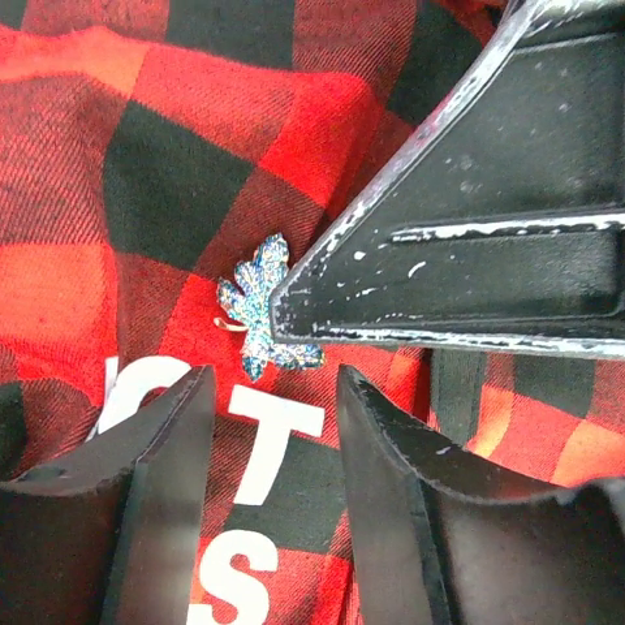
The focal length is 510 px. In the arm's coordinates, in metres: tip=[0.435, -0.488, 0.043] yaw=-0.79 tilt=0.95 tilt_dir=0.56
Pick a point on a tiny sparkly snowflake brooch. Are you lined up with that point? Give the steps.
Tiny sparkly snowflake brooch: pixel (258, 276)
Where the gripper would land if lowered vertically: (263, 376)
Error right in the image ≈ -0.002 m
Error up in the image ≈ 0.030 m
Image right, in the arm's axes = (cos(yaw), sin(yaw)) = (cos(-0.79), sin(-0.79)) = (0.704, -0.710)
Image up, in the arm's axes = (-sin(yaw), cos(yaw)) = (0.710, 0.704)
Move = error right × image right + error up × image up = -0.002 × (0.704, -0.710) + 0.030 × (0.710, 0.704) = (0.020, 0.023) m
Target = tip + move = (0.435, -0.488) + (0.020, 0.023) = (0.455, -0.465) m
Distance to move = √(0.020² + 0.023²) = 0.030 m
Lined up (within 0.02 m)? 0.030 ≥ 0.02, so no
